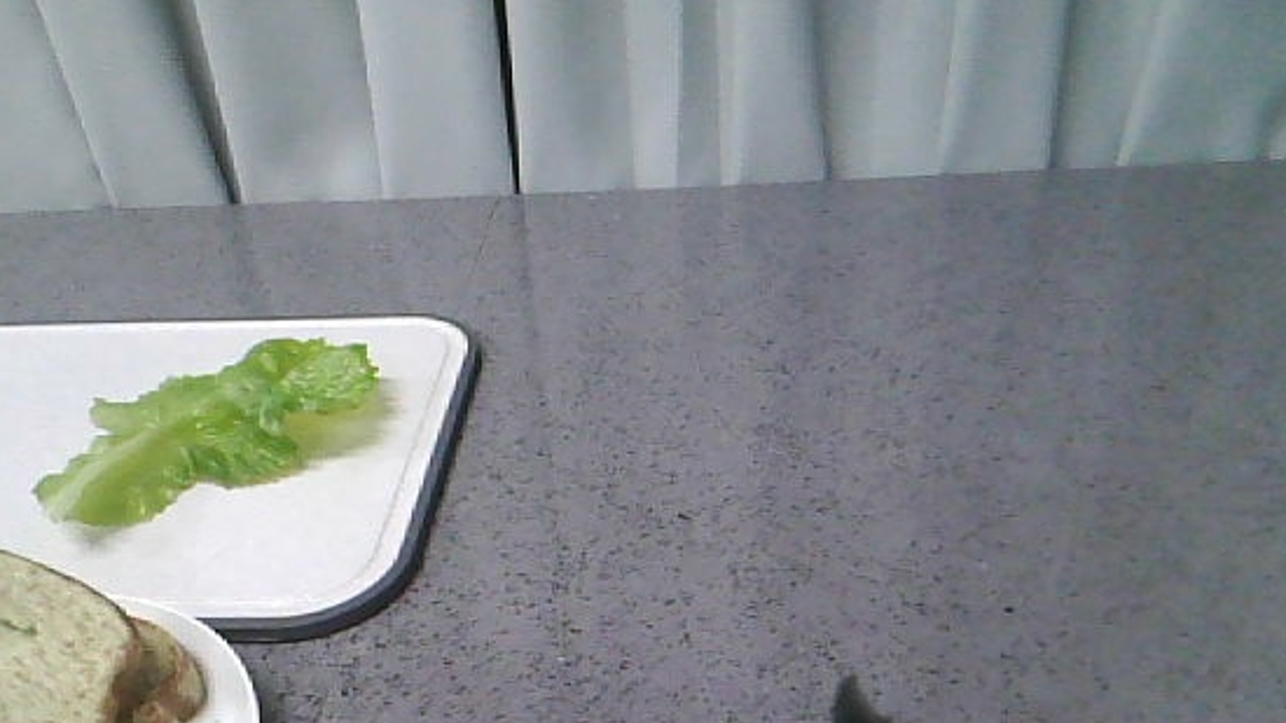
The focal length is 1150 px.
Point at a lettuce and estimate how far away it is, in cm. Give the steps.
Pixel: (225, 427)
Opposite edges: (35, 493), (374, 372)
Size in pixels = √((374 - 35)² + (493 - 372)²) = 360 px
Real size ≈ 14.9 cm
Depth = focal length · real size / size in pixels = 1150 · 14.9 / 360 = 47.6 cm
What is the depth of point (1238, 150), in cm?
71.7
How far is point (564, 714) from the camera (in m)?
0.38
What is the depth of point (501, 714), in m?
0.38
